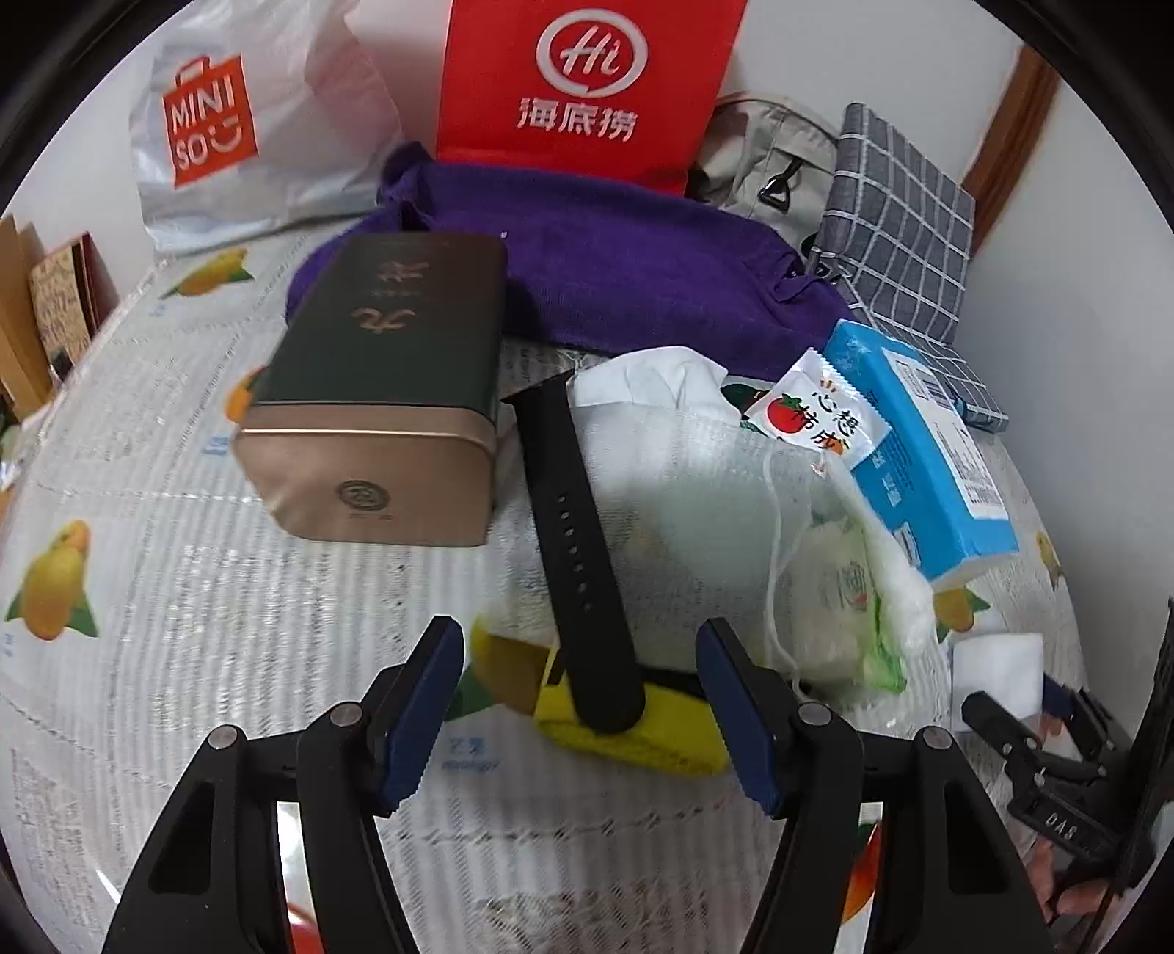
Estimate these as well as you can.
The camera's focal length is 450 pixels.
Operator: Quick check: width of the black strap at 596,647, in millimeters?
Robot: 20 millimeters
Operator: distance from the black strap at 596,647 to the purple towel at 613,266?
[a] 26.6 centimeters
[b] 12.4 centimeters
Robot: [a]
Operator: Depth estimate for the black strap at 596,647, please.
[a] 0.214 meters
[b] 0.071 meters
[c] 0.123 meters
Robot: [c]
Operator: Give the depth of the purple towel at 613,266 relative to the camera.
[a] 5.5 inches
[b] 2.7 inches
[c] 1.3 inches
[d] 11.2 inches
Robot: [d]
